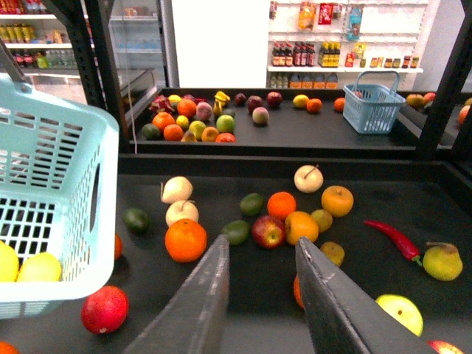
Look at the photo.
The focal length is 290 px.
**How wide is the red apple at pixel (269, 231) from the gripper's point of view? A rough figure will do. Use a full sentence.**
The true width of the red apple at pixel (269, 231) is 0.08 meters.

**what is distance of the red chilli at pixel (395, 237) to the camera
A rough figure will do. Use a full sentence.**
The estimated depth of the red chilli at pixel (395, 237) from the camera is 0.73 meters.

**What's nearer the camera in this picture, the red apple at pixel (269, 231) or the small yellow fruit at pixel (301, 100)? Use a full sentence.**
Depth-wise, of the red apple at pixel (269, 231) and the small yellow fruit at pixel (301, 100), the nearer is the red apple.

